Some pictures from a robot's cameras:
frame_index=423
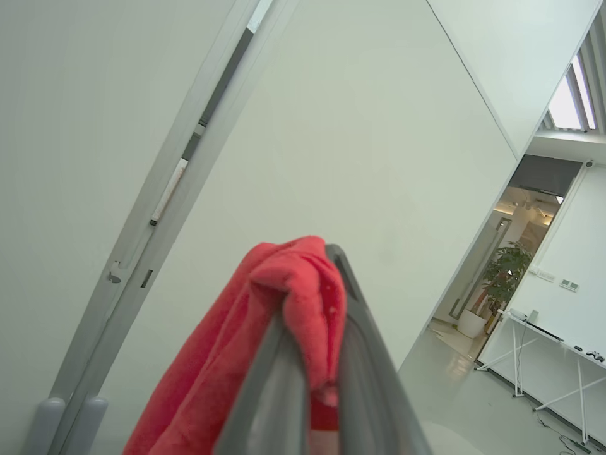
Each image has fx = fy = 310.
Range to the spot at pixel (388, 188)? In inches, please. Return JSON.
{"answer_in": 31.1}
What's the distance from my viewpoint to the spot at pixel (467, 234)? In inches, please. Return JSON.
{"answer_in": 42.5}
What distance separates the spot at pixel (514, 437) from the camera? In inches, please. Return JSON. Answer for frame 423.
{"answer_in": 86.8}
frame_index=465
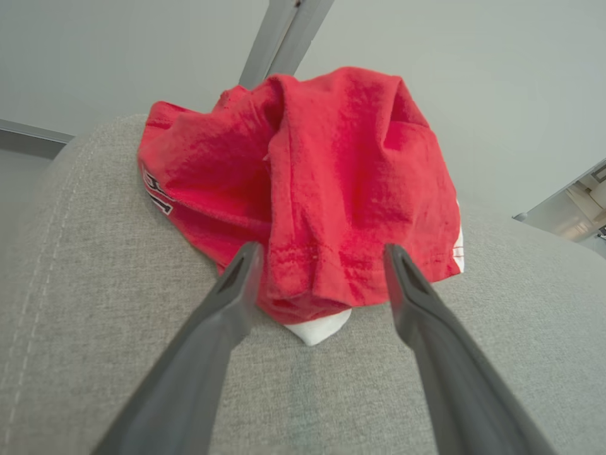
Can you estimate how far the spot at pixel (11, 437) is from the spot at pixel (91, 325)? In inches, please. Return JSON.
{"answer_in": 1.9}
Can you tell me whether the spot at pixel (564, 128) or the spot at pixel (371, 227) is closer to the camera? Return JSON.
{"answer": "spot at pixel (371, 227)"}
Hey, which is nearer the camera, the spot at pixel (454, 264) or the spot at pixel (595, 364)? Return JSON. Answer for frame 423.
{"answer": "spot at pixel (454, 264)"}
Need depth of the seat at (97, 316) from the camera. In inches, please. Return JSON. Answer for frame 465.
{"answer_in": 5.6}
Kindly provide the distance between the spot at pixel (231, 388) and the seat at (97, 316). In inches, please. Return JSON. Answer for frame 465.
{"answer_in": 2.8}
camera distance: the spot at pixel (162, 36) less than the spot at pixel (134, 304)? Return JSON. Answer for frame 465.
{"answer": false}
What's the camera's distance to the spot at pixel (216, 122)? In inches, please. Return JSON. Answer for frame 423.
{"answer_in": 20.8}
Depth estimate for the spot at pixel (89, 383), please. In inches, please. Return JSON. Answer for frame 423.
{"answer_in": 22.1}
